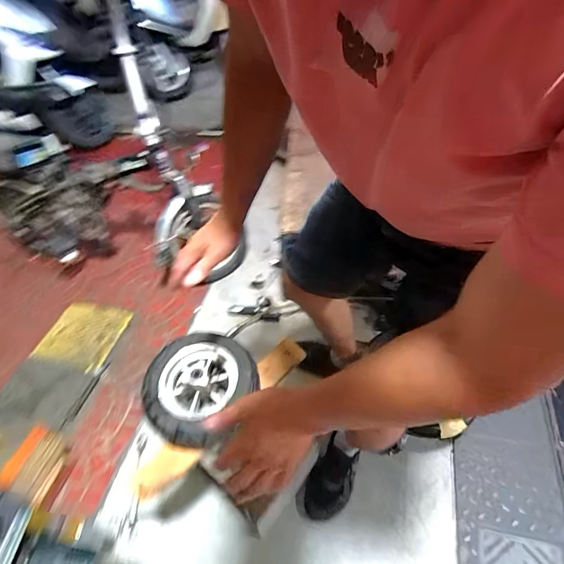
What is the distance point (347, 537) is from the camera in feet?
3.030

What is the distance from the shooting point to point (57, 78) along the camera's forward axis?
2.100 meters

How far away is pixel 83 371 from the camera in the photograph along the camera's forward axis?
121.2 centimetres

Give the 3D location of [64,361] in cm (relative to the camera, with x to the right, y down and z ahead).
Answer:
(-75.2, 27.4, 123.2)

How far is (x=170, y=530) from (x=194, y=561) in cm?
9.5

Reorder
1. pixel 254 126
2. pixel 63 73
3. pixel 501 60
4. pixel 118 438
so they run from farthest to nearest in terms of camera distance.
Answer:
pixel 63 73 > pixel 118 438 > pixel 254 126 > pixel 501 60

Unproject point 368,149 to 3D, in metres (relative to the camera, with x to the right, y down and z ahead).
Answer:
(0.074, -0.114, 0.305)

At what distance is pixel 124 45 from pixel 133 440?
119.5 cm

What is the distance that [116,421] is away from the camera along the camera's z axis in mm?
1098

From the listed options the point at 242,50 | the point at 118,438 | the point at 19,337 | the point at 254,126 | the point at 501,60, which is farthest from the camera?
the point at 19,337

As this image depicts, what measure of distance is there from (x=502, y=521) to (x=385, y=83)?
3.653 feet

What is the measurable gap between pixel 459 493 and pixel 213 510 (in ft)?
2.193

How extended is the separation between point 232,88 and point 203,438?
597 millimetres

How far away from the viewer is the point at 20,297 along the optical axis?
153.7cm

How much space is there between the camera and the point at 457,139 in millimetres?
204

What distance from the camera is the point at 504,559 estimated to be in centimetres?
85.7

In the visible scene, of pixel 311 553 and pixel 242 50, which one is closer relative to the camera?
pixel 242 50

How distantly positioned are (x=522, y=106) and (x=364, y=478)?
42.18 inches

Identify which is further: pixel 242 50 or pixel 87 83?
pixel 87 83

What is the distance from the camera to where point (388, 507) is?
0.967 metres

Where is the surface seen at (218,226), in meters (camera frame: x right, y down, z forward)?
(-0.104, -0.090, 0.585)

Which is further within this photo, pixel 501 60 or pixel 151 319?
pixel 151 319

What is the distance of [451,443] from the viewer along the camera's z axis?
1.032 metres
